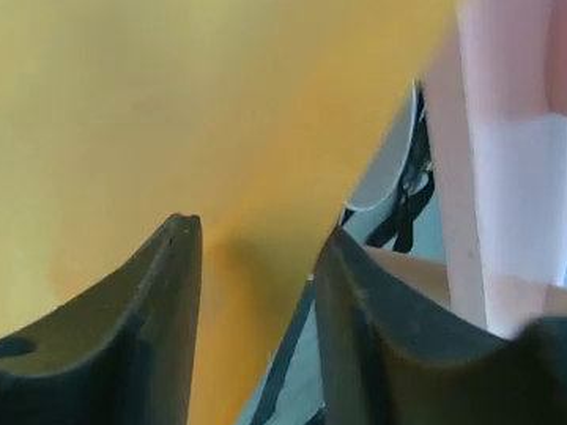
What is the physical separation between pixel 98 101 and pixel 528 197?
19.1 cm

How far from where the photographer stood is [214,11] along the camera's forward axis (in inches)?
9.52

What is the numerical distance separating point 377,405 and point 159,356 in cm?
3.9

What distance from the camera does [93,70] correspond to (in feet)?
0.787

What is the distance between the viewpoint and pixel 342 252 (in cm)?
11.7

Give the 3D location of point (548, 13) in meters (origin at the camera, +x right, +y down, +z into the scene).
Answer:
(0.118, -0.088, 0.268)

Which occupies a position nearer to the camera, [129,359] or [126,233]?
[129,359]

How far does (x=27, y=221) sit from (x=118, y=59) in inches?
3.09

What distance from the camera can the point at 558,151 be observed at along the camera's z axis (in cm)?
32.1

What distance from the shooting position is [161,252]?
115mm

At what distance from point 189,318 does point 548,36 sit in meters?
0.216

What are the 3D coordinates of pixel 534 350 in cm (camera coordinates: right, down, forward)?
(1.6, 0.9, 4.1)

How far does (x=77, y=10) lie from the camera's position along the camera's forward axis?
0.746ft

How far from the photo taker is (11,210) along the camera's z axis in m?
0.253

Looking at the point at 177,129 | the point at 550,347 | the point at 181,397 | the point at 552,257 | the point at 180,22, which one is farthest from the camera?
the point at 552,257

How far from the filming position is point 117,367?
7.5 centimetres

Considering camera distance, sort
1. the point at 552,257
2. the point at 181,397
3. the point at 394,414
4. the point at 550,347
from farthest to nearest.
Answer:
the point at 552,257 > the point at 181,397 > the point at 394,414 > the point at 550,347

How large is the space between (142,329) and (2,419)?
0.041 metres

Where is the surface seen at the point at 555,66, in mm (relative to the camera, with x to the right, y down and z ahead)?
(121, -65, 272)

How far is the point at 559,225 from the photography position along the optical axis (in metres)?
0.350

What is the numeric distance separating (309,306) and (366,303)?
0.437m

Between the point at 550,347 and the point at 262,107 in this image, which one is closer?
the point at 550,347
